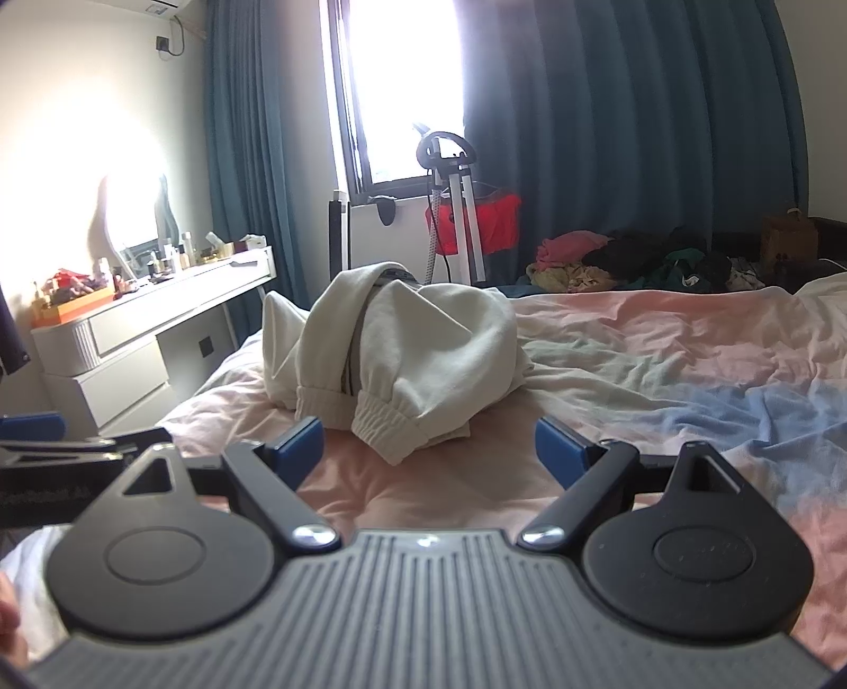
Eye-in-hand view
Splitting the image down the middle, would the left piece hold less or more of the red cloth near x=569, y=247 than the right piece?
less
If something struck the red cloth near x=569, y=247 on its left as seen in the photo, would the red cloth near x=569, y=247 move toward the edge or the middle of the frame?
the edge
